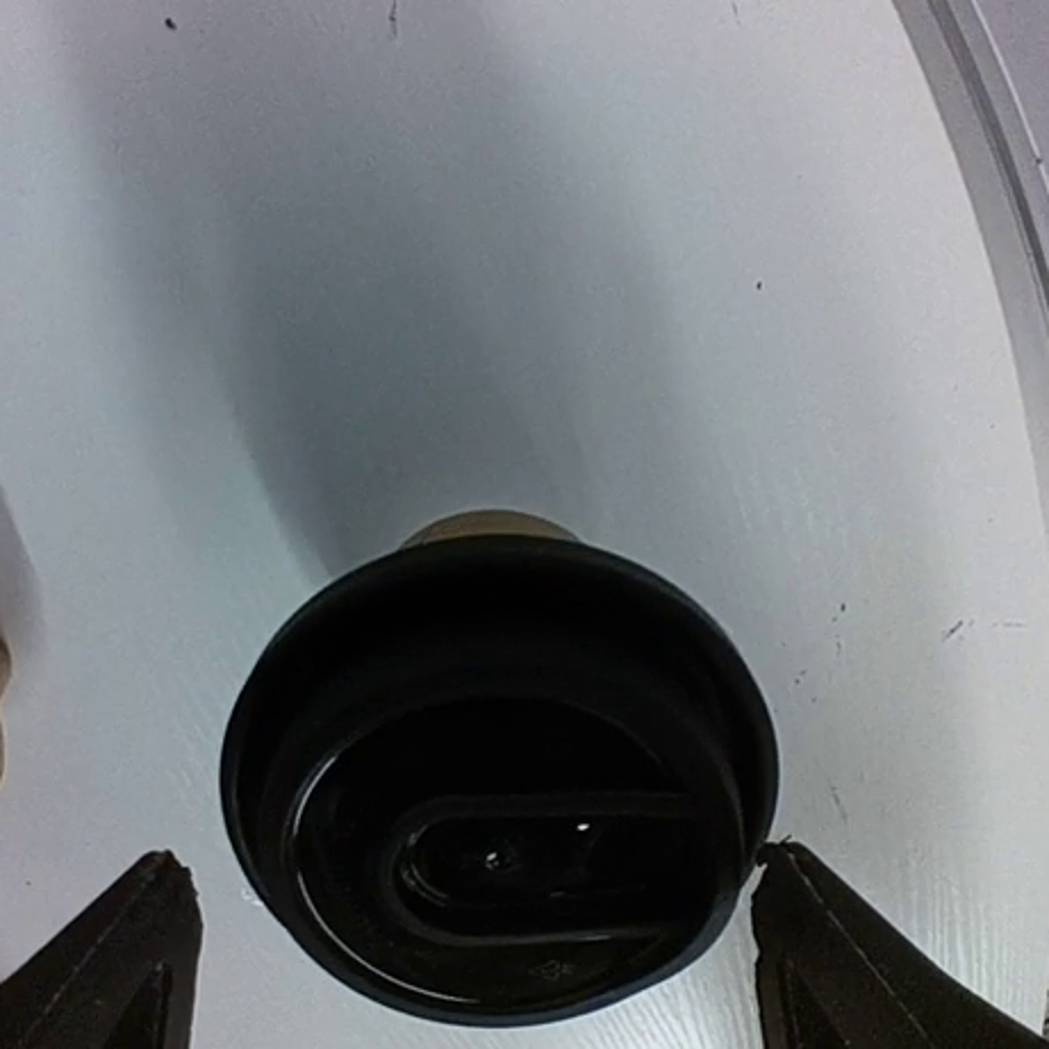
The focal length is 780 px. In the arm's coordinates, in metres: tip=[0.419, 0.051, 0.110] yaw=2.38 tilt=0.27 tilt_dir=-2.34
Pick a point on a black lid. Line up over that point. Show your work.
Black lid: pixel (497, 811)
Spot straight below the gripper: (474, 860)
Offset right in the image ≈ 0.003 m
Offset up in the image ≈ 0.010 m
Image right, in the arm's axes = (cos(yaw), sin(yaw)) = (cos(2.38), sin(2.38)) = (-0.724, 0.690)
Image up, in the arm's axes = (-sin(yaw), cos(yaw)) = (-0.690, -0.724)
Move = offset right · image right + offset up · image up = 0.003 · (-0.724, 0.690) + 0.010 · (-0.690, -0.724) = (-0.009, -0.005) m
Goal = tip + move = (0.419, 0.051) + (-0.009, -0.005) = (0.410, 0.046) m
Length of the move = √((-0.009)² + (-0.005)²) = 0.010 m
Lined up to begin with (within 0.02 m)? 0.010 < 0.02, so yes
